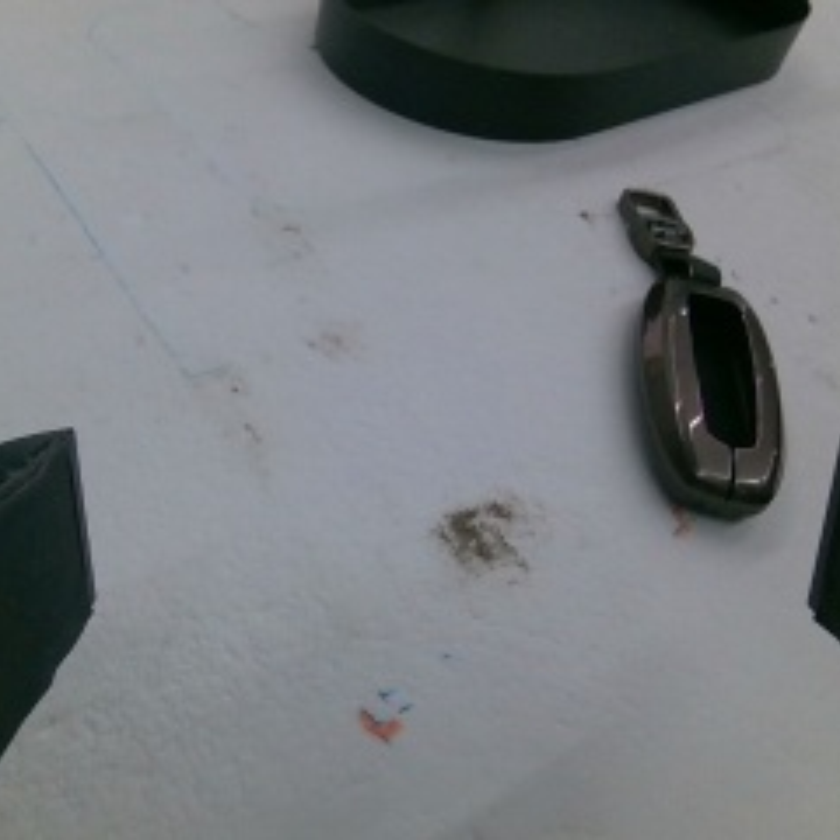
Width across the dark key fob, please. Roughly 40mm
